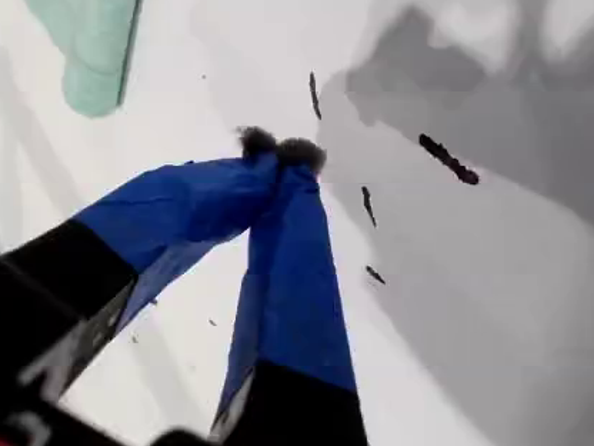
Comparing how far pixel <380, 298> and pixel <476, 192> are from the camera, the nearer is pixel <476, 192>.
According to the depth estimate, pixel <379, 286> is 154 millimetres from the camera.
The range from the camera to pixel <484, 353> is 137 millimetres.
